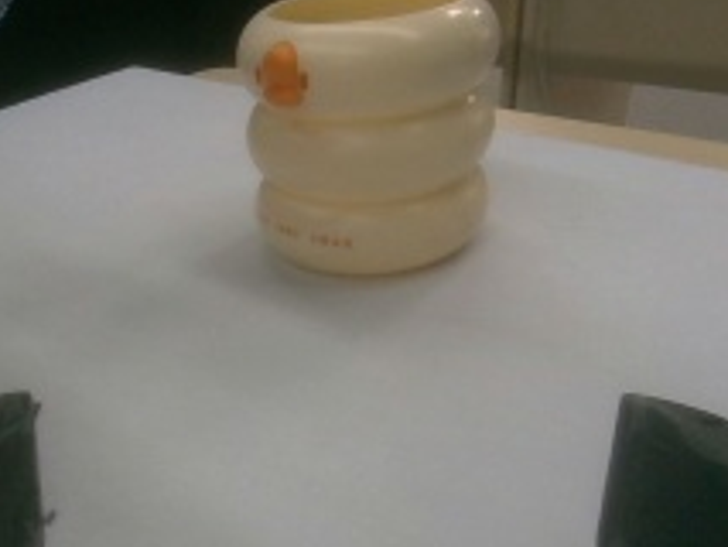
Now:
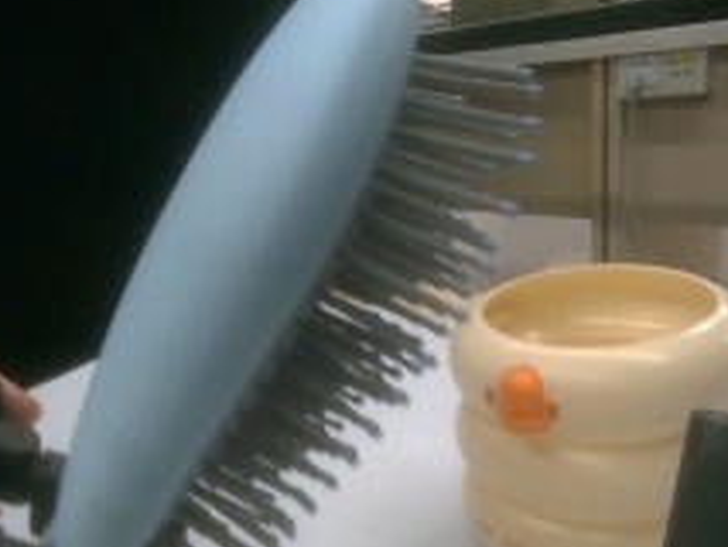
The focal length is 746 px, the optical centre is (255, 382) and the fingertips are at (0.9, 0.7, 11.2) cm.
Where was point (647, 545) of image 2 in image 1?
[394, 227]
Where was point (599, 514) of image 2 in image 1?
[353, 194]
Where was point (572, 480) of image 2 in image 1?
[329, 160]
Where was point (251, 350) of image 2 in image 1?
out of view
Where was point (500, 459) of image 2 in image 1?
[276, 152]
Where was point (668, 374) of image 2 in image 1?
[411, 47]
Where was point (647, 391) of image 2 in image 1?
[392, 63]
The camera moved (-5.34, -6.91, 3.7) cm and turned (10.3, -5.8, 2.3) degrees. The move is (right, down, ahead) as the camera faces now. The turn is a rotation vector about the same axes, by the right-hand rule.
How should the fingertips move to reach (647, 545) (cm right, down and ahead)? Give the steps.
Same point in image 1: (394, 227)
Lens distortion: small
With the camera's turn undone = (394, 227) rotated by (-10.3, 5.8, -2.3) degrees = (466, 354)
Disparity in y = 354 − 545 = -191 px
Pixels from centre = 354 − 382 = -28 px
Depth = (focal length × move down − pixels from centre × move ahead) / disparity = (746 × (-6.91) − (-28) × 3.7) / (-191) = (-5154.86 − (-103.6)) / (-191) = -5051.26 / (-191) = 26.4 cm
Right of the camera = (x − centre x) × depth / focal length = (647 − 255) × 26.4 / 746 = 13.9 cm
Down from the camera = (y − centre y) × depth / focal length = (545 − 382) × 26.4 / 746 = 5.8 cm
From the fingertips = (right, down, depth) − fingertips = (13.9, 5.8, 26.4) − (0.9, 0.7, 11.2) = (13.0, 5.1, 15.2) cm
Would the fingertips close on that exact spot? no
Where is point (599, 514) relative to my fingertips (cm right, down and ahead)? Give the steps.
Same point in image 1: (353, 194)
Lens distortion: small
With the camera's turn undone = (353, 194) rotated by (-10.3, 5.8, -2.3) degrees = (422, 325)
Disparity in y = 325 − 514 = -189 px
Pixels from centre = 325 − 382 = -57 px
Depth = (focal length × move down − pixels from centre × move ahead) / disparity = (746 × (-6.91) − (-57) × 3.7) / (-189) = (-5154.86 − (-210.9)) / (-189) = -4943.96 / (-189) = 26.2 cm
Right of the camera = (x − centre x) × depth / focal length = (599 − 255) × 26.2 / 746 = 12.1 cm
Down from the camera = (y − centre y) × depth / focal length = (514 − 382) × 26.2 / 746 = 4.6 cm
From the fingertips = (right, down, depth) − fingertips = (12.1, 4.6, 26.2) − (0.9, 0.7, 11.2) = (11.2, 3.9, 15.0) cm
Would the fingertips close on that exact spot? no
